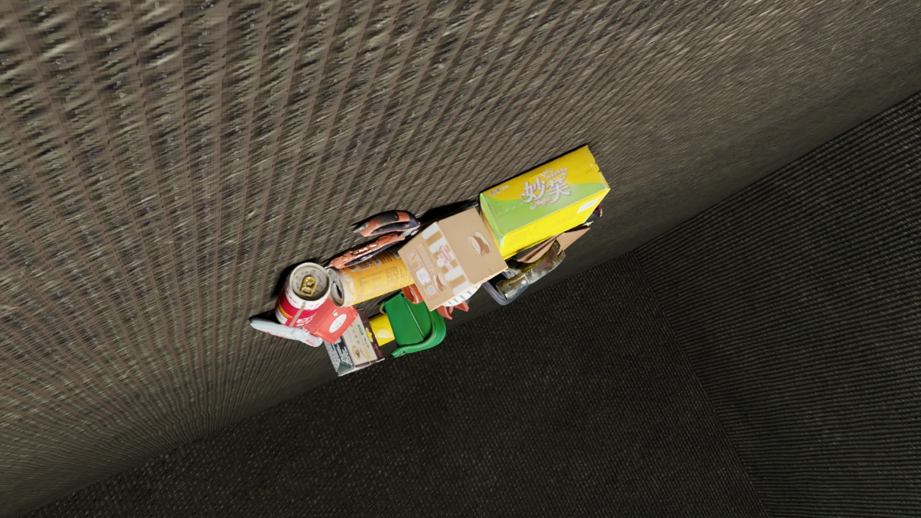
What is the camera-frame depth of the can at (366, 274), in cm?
90.2
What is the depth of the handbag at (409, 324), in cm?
134.1
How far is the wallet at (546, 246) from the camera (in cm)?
117.9
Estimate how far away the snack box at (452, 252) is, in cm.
85.9
